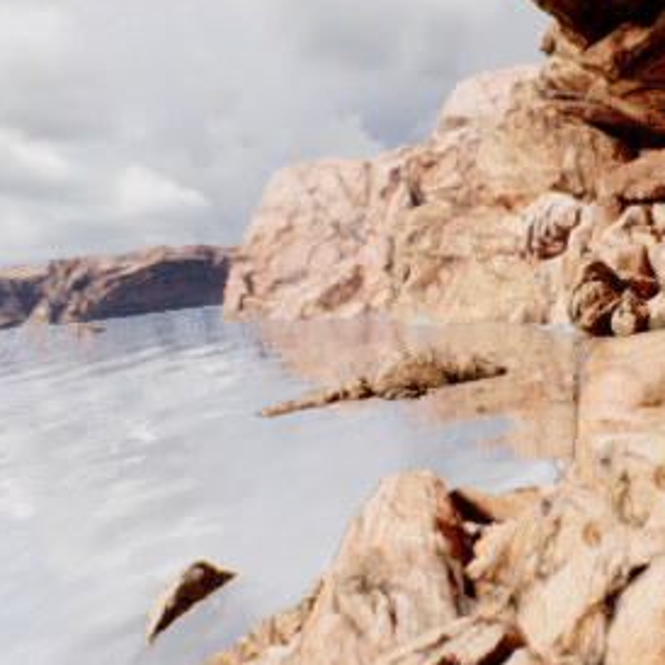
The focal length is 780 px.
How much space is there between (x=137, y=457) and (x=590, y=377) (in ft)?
121

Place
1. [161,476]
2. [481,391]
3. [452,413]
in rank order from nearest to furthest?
[161,476], [452,413], [481,391]

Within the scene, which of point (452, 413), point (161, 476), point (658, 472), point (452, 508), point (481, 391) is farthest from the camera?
point (481, 391)

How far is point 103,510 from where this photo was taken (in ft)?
122

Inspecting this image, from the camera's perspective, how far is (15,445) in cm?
5585

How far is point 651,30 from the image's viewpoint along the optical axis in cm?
3564

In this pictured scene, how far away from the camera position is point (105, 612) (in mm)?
25860

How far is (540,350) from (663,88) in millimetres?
25956

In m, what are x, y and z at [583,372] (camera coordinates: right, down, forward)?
(4.70, 0.74, 13.75)

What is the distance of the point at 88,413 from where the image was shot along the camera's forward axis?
210ft

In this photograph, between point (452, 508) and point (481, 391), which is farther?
point (481, 391)

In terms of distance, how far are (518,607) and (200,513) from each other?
24.9 meters

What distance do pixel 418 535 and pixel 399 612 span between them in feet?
4.29

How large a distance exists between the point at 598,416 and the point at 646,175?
66.9 m

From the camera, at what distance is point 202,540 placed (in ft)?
101

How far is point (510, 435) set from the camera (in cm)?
3791

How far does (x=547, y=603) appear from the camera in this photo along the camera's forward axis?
1031 centimetres

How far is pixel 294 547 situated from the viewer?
2830 cm

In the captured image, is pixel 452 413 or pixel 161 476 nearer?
pixel 161 476

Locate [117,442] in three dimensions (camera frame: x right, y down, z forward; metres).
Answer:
(-12.35, 6.70, 51.33)

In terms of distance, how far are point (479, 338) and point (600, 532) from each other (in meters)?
65.2

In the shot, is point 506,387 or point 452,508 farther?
point 506,387

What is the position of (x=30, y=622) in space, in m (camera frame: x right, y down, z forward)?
(-8.76, 8.81, 26.27)
